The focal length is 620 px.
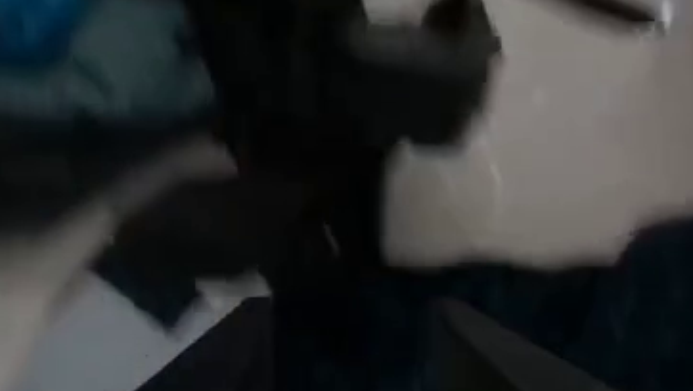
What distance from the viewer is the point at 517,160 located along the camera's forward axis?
362 millimetres

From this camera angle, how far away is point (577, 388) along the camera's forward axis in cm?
7.3

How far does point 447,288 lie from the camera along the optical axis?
0.319 m

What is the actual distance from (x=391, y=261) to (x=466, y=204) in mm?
54

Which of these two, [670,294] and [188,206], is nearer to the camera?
[188,206]

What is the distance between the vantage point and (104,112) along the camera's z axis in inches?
12.95

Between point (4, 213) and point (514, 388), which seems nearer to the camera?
point (514, 388)

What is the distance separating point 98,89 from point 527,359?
30.5 centimetres

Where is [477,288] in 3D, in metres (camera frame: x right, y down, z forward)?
(0.065, 0.047, 0.317)

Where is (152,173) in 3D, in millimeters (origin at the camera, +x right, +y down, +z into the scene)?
(-119, -13, 369)

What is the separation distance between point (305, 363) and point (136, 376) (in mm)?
87

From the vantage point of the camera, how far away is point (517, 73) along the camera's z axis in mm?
399

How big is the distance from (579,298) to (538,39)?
0.183 m

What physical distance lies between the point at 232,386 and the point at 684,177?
33.8 cm

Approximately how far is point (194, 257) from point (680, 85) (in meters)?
0.318

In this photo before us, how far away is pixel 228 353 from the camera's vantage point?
7.9cm

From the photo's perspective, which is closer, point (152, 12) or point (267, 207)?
point (267, 207)

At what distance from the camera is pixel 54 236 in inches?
13.94

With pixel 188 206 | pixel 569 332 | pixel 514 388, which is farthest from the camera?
pixel 569 332

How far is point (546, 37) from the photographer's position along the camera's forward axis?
414mm

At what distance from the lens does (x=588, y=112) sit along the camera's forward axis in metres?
0.378

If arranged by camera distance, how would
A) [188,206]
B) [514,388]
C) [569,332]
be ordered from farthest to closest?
1. [569,332]
2. [188,206]
3. [514,388]

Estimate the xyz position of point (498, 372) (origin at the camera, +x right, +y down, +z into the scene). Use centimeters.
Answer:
(1.8, 2.2, 7.7)
